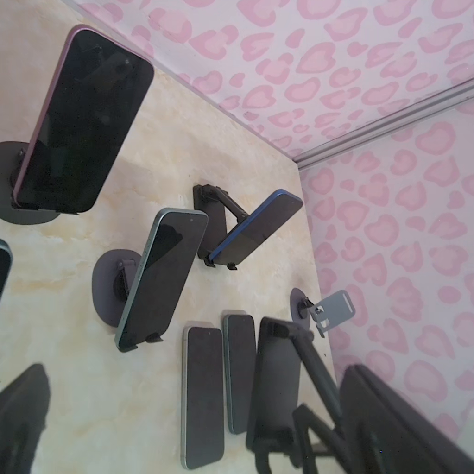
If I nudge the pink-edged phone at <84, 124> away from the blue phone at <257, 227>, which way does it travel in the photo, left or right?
left
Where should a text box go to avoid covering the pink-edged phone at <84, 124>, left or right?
right
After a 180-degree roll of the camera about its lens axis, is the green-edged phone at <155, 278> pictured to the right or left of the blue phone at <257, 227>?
right
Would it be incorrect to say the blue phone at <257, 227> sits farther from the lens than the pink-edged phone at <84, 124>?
no
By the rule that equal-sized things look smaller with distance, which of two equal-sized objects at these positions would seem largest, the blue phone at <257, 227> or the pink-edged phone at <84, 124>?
the pink-edged phone
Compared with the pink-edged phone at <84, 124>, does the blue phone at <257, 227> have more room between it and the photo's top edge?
yes
